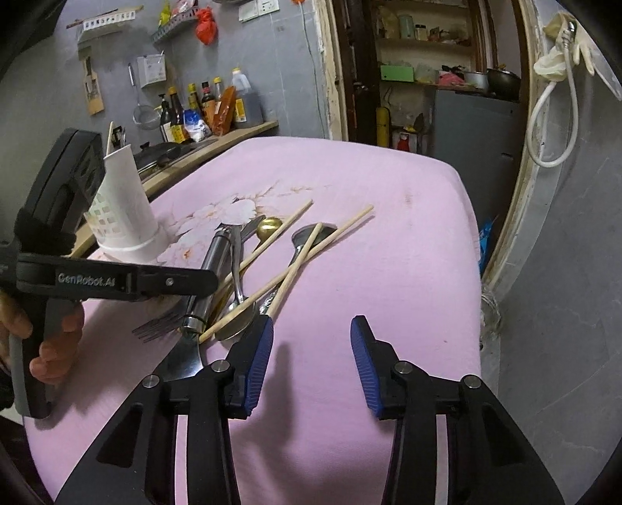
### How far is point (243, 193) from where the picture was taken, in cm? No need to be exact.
31 centimeters, roughly.

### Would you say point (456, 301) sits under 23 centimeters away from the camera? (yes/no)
Yes.

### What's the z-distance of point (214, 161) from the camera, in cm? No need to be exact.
Roughly 45 centimeters.

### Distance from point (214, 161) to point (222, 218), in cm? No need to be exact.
Roughly 26 centimeters in a straight line.

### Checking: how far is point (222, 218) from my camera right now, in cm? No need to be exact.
Around 27 centimeters.

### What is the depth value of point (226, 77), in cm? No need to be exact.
About 73 centimeters from the camera.

